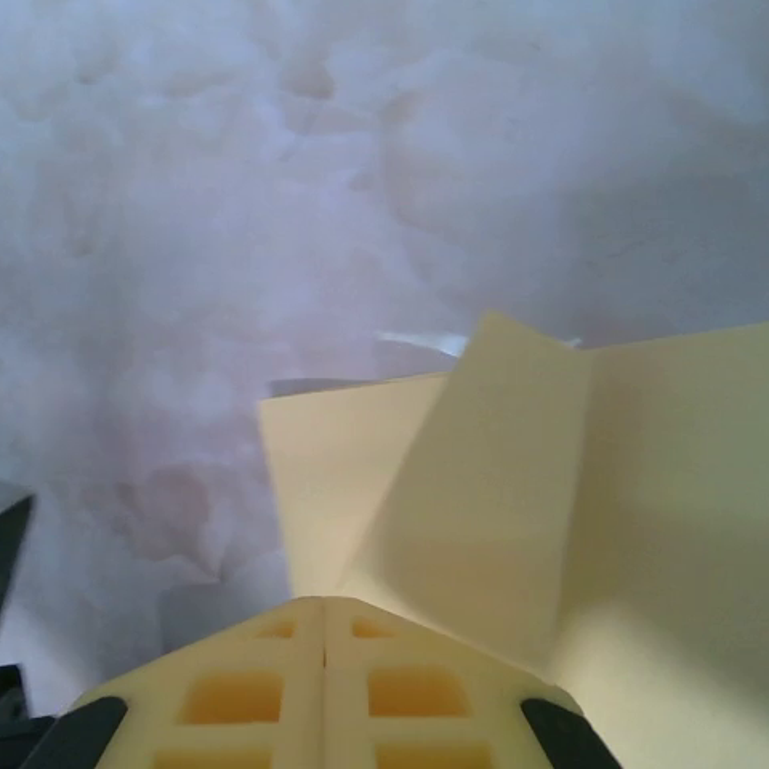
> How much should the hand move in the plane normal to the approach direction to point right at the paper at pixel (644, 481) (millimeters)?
47 right / 20 up
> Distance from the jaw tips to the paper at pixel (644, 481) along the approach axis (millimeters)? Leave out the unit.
8
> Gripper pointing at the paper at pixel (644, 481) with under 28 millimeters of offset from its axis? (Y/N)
N
